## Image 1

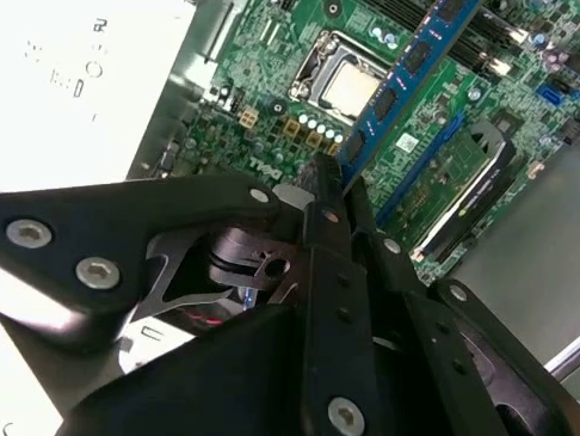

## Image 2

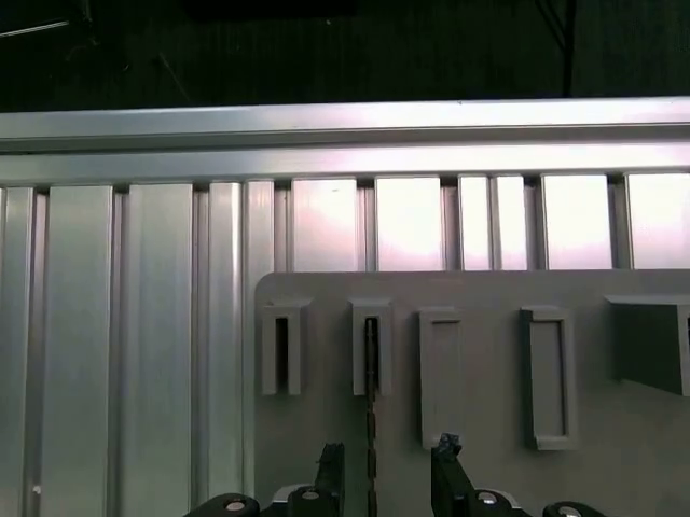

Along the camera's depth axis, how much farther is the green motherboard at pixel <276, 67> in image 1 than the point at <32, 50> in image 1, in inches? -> 5.5 inches
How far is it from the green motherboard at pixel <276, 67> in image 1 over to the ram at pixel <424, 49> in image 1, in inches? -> 7.3 inches
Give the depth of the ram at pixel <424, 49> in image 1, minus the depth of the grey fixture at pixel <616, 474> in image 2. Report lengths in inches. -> -1.6 inches
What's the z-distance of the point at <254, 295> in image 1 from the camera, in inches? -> 4.7 inches
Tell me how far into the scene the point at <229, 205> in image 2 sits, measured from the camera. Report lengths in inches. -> 7.9 inches
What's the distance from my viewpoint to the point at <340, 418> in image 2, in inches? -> 7.5 inches
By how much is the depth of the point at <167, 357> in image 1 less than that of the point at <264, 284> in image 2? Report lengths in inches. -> 4.7 inches
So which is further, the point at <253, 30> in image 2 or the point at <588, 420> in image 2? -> the point at <253, 30> in image 2
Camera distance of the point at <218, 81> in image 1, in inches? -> 12.9 inches
